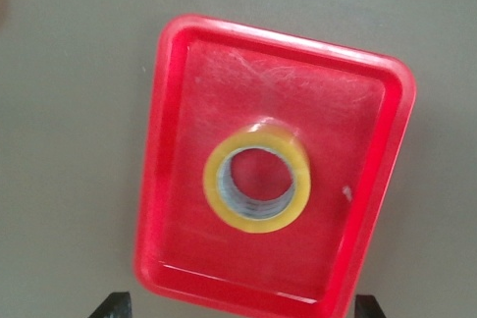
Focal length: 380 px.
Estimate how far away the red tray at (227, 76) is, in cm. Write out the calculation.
Real size ≈ 32.9 cm
Edges: (232, 312), (294, 37)
Apparent size = √((294 - 232)² + (312 - 37)²) = 282 px
Distance = focal length × real size / apparent size = 380 × 32.9 / 282 = 44.3 cm
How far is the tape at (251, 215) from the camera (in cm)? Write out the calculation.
Real size ≈ 11.3 cm
Edges: (203, 182), (309, 174)
Apparent size = √((309 - 203)² + (182 - 174)²) = 106 px
Distance = focal length × real size / apparent size = 380 × 11.3 / 106 = 40.5 cm
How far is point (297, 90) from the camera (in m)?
0.41
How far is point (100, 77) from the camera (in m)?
0.43
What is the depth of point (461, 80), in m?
0.39
